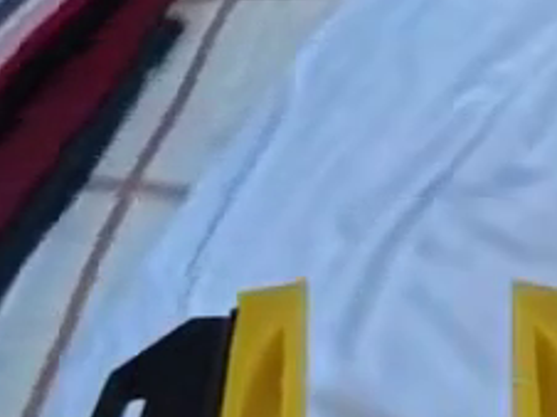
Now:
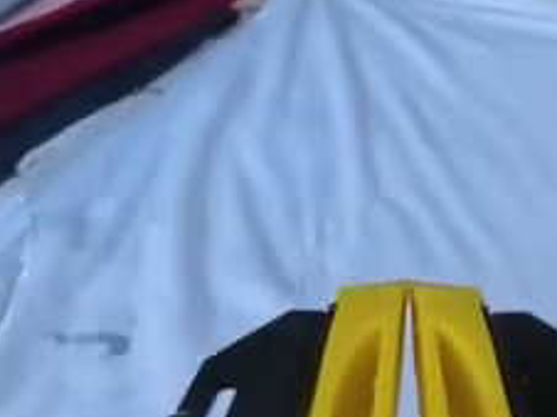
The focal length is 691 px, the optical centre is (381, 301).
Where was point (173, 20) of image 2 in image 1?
[98, 72]
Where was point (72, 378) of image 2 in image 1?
out of view
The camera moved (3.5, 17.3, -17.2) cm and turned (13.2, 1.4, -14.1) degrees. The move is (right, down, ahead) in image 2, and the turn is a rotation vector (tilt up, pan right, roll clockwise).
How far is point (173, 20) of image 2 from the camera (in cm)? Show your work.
In image 1: (98, 72)
Lens distortion: too large to triangulate
Depth by eye ≈ 59.2 cm
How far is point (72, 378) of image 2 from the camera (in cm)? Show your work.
In image 1: out of view, so can't triangulate
Depth by eye ≈ 35.8 cm
